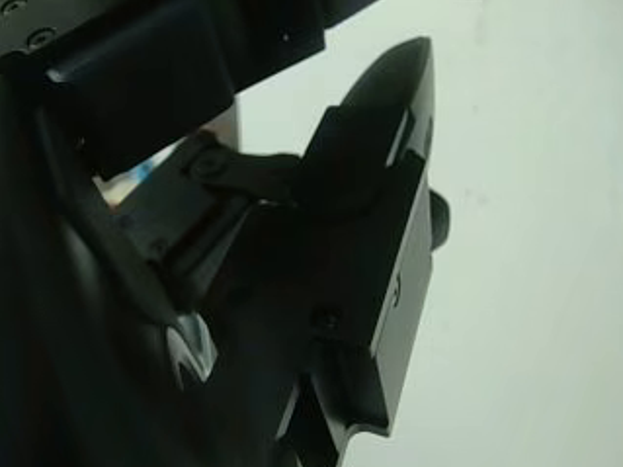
For this image, is the spot at pixel (479, 170) less than 7in away from the camera? Yes or no? no
how far between the spot at pixel (622, 51) and the spot at pixel (463, 346)
(in inches) Roughly is fine. around 6in
distance from the spot at pixel (557, 256) to the spot at pixel (479, 170) in inches? Roughly is fine. around 2in
How far is the spot at pixel (530, 344) to the spot at pixel (545, 464) in inches? Roughly is fine. around 2in
Which object has the greater depth, the spot at pixel (567, 411) or the spot at pixel (622, 51)? the spot at pixel (567, 411)
Need the closer of the spot at pixel (557, 256) and the spot at pixel (545, 464) to the camera. the spot at pixel (557, 256)
